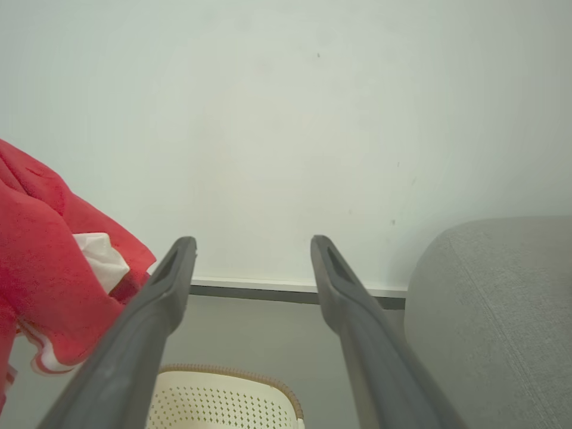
Prompt: In this picture, how far from the camera is the surface at (370, 384)?
(a) 12.5 centimetres
(b) 5.9 centimetres
(c) 26.4 centimetres
(d) 55.7 centimetres
Response: (b)

Prompt: In this picture, how far from the camera is the surface at (414, 262)?
(a) 40.3 centimetres
(b) 67.2 centimetres
(c) 24.2 centimetres
(d) 111.9 centimetres
Response: (b)

Prompt: In this picture, how far from the camera is the surface at (401, 123)?
(a) 55.8 centimetres
(b) 17.3 centimetres
(c) 100.3 centimetres
(d) 31.0 centimetres
Response: (a)

Prompt: In this picture, how far from the camera is the surface at (49, 116)?
(a) 68.0 centimetres
(b) 99.8 centimetres
Response: (a)

Prompt: In this picture, how far from the camera is the surface at (358, 100)?
(a) 20.4 centimetres
(b) 55.4 centimetres
(c) 33.6 centimetres
Response: (b)

Prompt: In this picture, how far from the camera is the surface at (409, 148)?
(a) 24.8 centimetres
(b) 16.3 centimetres
(c) 57.4 centimetres
(d) 37.7 centimetres
Response: (c)

Prompt: How far is the surface at (460, 326) from where the picture was taken?
(a) 17.3 centimetres
(b) 4.3 centimetres
(c) 35.0 centimetres
(d) 8.6 centimetres
Response: (c)

